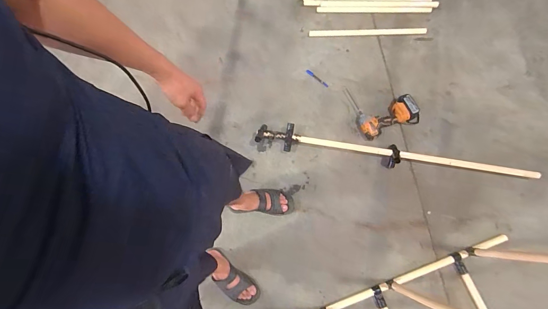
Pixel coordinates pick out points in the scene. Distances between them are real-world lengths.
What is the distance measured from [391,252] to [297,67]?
970 mm

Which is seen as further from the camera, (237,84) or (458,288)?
(237,84)

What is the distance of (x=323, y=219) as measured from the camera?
4.318 feet

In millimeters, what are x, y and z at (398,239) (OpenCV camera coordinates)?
(530, 360, 1273)

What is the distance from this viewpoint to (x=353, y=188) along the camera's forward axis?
134.8 centimetres

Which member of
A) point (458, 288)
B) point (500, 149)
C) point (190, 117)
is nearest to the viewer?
point (190, 117)

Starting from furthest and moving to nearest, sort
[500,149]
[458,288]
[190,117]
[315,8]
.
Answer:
1. [315,8]
2. [500,149]
3. [458,288]
4. [190,117]

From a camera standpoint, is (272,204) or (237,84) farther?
(237,84)

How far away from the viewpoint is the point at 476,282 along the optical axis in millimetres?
1213

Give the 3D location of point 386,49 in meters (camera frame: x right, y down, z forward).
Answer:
(0.572, -0.531, 1.527)

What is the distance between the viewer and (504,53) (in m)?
1.543

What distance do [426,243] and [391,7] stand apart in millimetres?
1201

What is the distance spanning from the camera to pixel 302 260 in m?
1.271

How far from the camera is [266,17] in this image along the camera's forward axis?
5.314 feet

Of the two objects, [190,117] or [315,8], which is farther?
[315,8]

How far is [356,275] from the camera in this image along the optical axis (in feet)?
4.051

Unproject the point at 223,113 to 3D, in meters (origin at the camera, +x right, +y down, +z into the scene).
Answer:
(-0.237, -0.190, 1.418)

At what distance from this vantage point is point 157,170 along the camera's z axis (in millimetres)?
383

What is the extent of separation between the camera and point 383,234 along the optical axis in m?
1.282

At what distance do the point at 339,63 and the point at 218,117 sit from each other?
65.9cm

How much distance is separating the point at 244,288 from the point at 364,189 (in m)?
0.660

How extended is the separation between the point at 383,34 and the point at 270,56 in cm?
59.2

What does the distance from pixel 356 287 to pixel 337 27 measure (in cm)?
124.0
